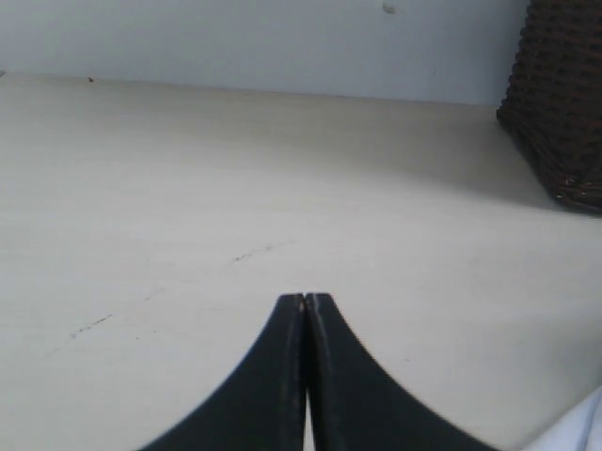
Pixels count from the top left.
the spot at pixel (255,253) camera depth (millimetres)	386
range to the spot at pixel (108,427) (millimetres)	260
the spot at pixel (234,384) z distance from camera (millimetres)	77
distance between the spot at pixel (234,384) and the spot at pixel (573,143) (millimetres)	486
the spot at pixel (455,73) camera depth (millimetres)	656
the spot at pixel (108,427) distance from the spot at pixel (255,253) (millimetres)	166
